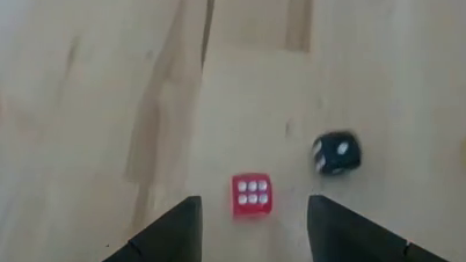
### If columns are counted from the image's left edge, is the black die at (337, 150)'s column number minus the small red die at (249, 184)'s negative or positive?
positive

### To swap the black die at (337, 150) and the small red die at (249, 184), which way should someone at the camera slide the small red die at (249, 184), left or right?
right

